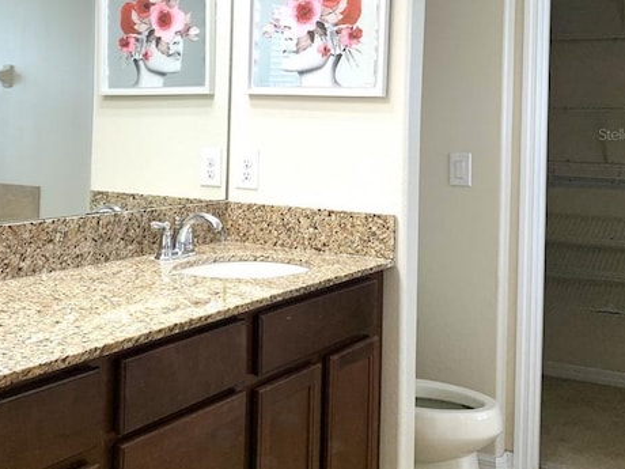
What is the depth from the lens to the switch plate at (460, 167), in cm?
329.5
